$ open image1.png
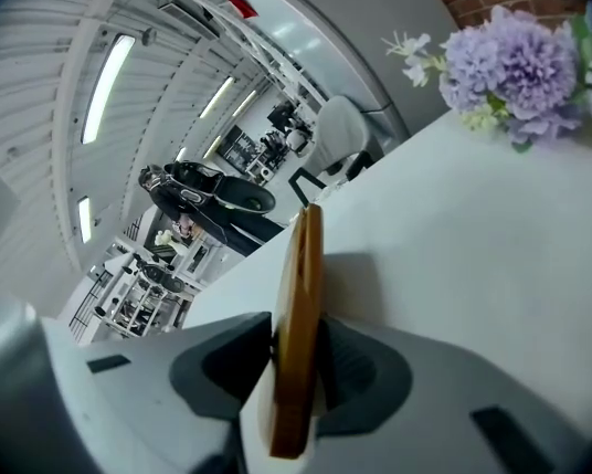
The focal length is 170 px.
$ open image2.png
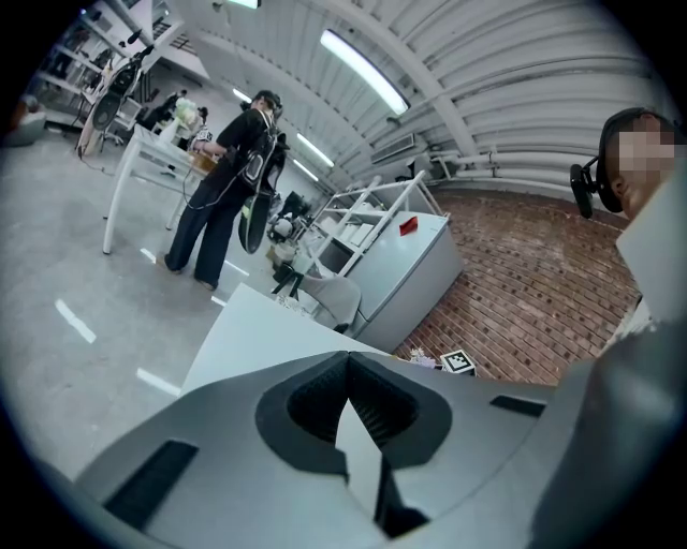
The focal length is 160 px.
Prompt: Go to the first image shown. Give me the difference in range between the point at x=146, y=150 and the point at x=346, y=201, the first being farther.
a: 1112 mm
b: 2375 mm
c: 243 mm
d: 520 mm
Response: b

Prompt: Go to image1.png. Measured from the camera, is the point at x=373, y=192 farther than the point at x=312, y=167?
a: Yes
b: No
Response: b

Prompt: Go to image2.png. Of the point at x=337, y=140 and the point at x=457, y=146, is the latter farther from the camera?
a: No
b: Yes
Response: a

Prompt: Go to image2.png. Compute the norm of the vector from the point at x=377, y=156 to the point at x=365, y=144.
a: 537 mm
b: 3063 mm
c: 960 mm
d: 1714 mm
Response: a

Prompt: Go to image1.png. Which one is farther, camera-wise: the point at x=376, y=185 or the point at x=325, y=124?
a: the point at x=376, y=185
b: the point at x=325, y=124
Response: b

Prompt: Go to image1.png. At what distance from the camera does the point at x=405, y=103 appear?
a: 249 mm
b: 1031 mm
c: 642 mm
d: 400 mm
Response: d

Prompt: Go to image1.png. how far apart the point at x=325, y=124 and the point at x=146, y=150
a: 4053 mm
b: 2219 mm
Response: a

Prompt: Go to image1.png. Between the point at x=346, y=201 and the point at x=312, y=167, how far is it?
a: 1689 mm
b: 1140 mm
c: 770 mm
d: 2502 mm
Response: c

